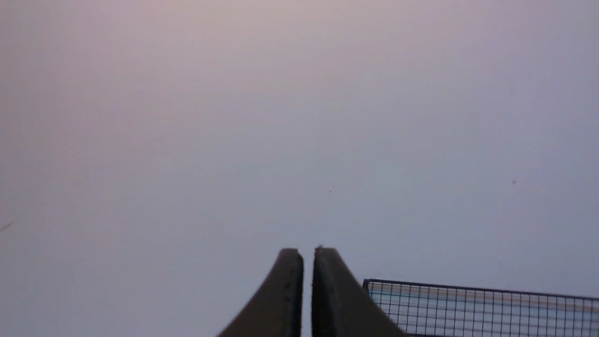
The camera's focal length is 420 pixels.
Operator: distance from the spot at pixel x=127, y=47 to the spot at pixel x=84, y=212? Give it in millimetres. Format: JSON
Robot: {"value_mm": 226}
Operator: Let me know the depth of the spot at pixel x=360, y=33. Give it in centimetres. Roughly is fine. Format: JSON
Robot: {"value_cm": 58}
